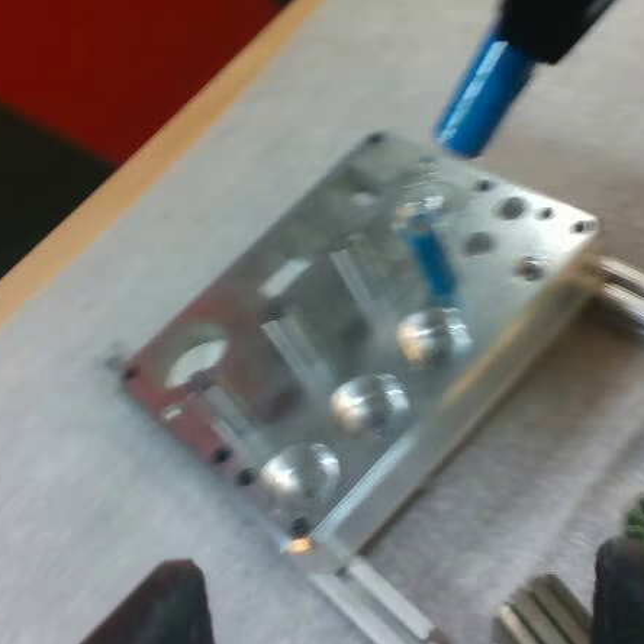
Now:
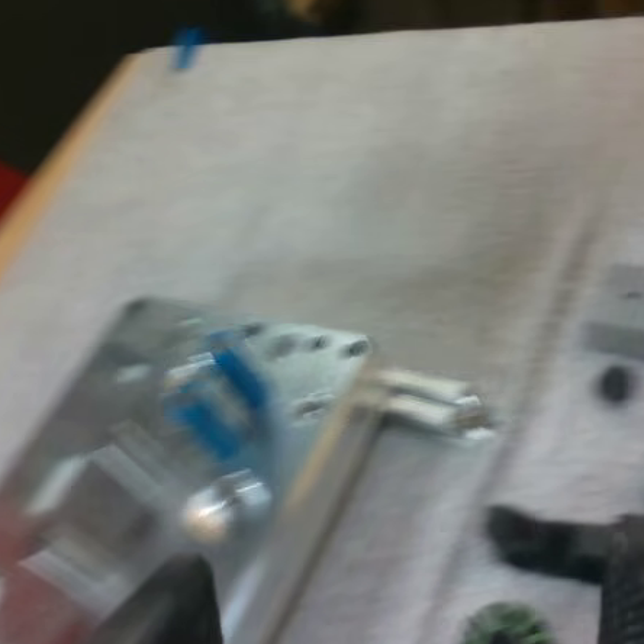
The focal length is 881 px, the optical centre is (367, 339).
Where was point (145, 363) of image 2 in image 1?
[378, 194]
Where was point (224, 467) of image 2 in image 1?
[436, 301]
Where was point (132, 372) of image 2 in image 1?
[366, 198]
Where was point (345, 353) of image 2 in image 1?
[572, 228]
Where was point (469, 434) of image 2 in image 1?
out of view
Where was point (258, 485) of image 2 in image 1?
[463, 326]
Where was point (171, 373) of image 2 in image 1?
[405, 206]
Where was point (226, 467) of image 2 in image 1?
[439, 302]
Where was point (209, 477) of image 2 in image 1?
[423, 306]
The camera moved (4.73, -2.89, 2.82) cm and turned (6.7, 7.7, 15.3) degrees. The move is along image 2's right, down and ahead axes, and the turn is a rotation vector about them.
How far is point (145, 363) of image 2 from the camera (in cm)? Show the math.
In image 1: (378, 194)
Lens distortion: small
Corrected for the turn = (378, 194) rotated by (-6.7, -7.7, -15.3) degrees = (236, 314)
Disparity in x = 236 - 145 = 91 px
Pixels from centre = 236 - 367 = -131 px
Depth = (focal length * move right - pixels from centre * move ahead) / disparity = (881 * 4.73 - (-131) * 2.82) / 91 = (4167.13 - (-369.42)) / 91 = 4536.55 / 91 = 49.9 cm
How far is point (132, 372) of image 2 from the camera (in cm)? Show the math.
In image 1: (366, 198)
Lens distortion: small
Corrected for the turn = (366, 198) rotated by (-6.7, -7.7, -15.3) degrees = (225, 321)
Disparity in x = 225 - 132 = 93 px
Pixels from centre = 225 - 367 = -142 px
Depth = (focal length * move right - pixels from centre * move ahead) / disparity = (881 * 4.73 - (-142) * 2.82) / 93 = (4167.13 - (-400.44)) / 93 = 4567.57 / 93 = 49.1 cm
